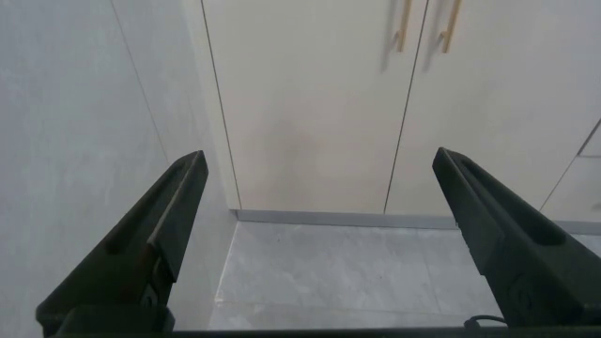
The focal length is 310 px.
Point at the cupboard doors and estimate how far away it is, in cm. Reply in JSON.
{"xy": [310, 94], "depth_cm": 60.9}
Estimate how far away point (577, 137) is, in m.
0.647
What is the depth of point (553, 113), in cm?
61.7
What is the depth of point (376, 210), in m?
0.801
